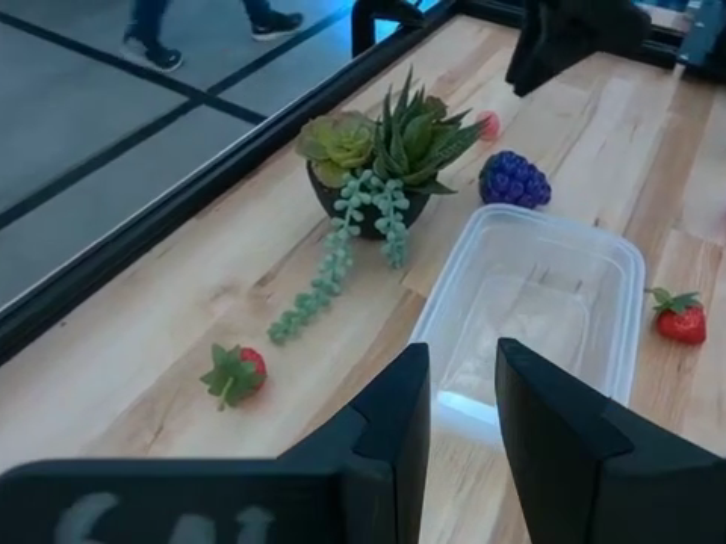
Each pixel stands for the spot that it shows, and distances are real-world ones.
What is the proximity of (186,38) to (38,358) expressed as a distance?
251.7cm

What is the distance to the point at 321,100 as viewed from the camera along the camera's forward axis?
0.529 m

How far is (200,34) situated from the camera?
8.238ft

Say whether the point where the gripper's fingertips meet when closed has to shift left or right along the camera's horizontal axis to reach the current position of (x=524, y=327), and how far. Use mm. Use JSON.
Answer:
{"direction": "right", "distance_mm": 94}

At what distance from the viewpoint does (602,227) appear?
404mm

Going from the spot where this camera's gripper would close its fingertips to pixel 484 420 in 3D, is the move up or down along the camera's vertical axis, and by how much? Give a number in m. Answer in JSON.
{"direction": "down", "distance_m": 0.073}

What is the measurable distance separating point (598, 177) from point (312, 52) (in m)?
2.211

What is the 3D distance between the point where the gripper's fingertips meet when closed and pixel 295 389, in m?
0.232

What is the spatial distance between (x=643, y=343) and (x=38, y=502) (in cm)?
36.6

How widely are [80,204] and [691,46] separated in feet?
5.709

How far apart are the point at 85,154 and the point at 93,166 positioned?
8.9 cm

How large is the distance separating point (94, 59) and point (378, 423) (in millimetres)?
2769

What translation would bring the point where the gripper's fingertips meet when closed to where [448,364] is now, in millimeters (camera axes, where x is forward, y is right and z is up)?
(218, 36, -42)

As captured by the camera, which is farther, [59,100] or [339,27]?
[339,27]

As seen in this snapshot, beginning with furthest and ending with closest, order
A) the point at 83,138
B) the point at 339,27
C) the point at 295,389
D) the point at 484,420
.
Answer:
the point at 339,27, the point at 83,138, the point at 295,389, the point at 484,420

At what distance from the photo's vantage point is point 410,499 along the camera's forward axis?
0.228 ft

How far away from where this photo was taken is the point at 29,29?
256.6 centimetres

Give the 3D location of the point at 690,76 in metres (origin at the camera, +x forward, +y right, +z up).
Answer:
(0.564, 0.404, 0.243)

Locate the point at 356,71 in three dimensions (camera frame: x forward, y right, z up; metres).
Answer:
(0.569, -0.006, 0.231)

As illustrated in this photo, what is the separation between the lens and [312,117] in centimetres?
52.2

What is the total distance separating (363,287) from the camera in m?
0.374

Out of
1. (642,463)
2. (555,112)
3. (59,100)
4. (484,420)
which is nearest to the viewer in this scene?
(642,463)

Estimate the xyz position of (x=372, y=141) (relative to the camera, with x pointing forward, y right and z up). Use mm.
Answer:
(360, 8, 95)

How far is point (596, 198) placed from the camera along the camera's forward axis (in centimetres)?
42.8

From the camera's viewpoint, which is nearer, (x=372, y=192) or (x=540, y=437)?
(x=540, y=437)

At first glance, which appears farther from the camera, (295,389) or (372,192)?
(372,192)

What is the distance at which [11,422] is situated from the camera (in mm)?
321
